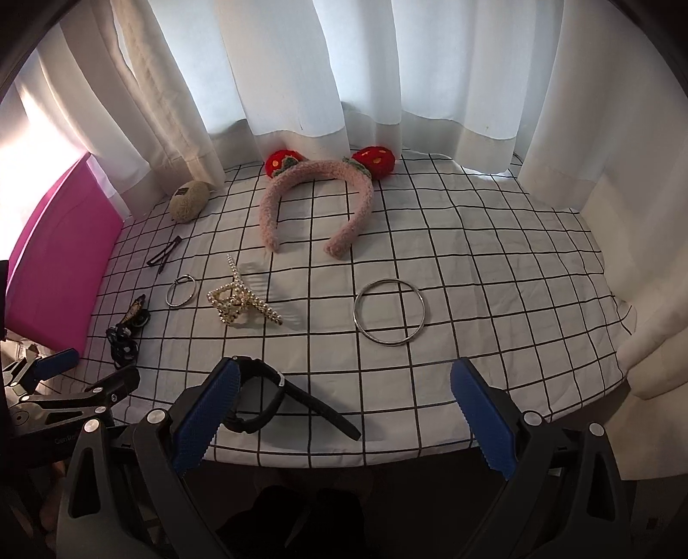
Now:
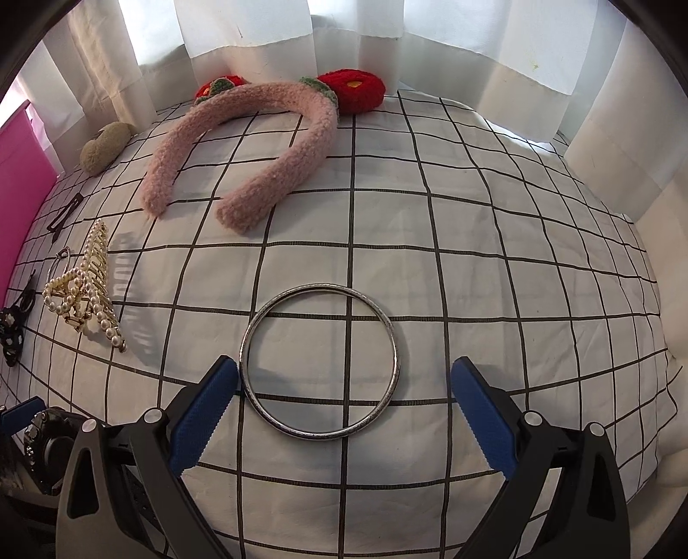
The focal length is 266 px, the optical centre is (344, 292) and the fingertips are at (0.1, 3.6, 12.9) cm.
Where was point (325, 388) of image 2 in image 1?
[395, 322]
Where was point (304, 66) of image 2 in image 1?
[343, 147]
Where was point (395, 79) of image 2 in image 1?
[399, 146]
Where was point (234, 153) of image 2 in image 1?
[312, 211]
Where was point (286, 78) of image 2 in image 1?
[334, 157]
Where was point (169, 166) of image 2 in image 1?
[274, 220]
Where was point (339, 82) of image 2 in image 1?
[369, 161]
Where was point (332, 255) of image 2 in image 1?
[387, 265]
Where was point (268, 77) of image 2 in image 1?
[321, 156]
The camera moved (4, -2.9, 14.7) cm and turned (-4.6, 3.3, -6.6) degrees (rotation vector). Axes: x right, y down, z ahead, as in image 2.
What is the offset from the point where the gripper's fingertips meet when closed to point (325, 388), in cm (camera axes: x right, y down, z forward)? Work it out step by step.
In image 1: (395, 322)
Lens distortion: small
With the camera's turn undone = (395, 322) rotated by (4.6, -3.3, 6.6) degrees = (377, 305)
Disparity in y = 305 − 388 = -83 px
Pixels from centre = 305 − 292 = 13 px
Depth = (focal length × move down − pixels from centre × move ahead) / disparity = (266 × (-2.9) − 13 × 14.7) / (-83) = (-771.4 − 191.1) / (-83) = -962.5 / (-83) = 11.6 cm
Right of the camera ≈ -0.9 cm
Down from the camera ≈ 4.4 cm
From the fingertips = (right, down, depth) − fingertips = (-0.9, 4.4, 11.6) − (0.1, 3.6, 12.9) = (-1.0, 0.8, -1.3) cm
Would closing now pinch that exact spot? yes
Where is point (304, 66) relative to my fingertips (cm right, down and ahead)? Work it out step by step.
In image 1: (343, 147)
Lens distortion: too large to triangulate
Estimated depth ≈ 16.7 cm
Right of the camera ≈ -3.5 cm
Down from the camera ≈ -19.9 cm
From the fingertips = (right, down, depth) − fingertips = (-3.5, -19.9, 16.7) − (0.1, 3.6, 12.9) = (-3.6, -23.5, 3.8) cm
Would closing now pinch that exact spot? no
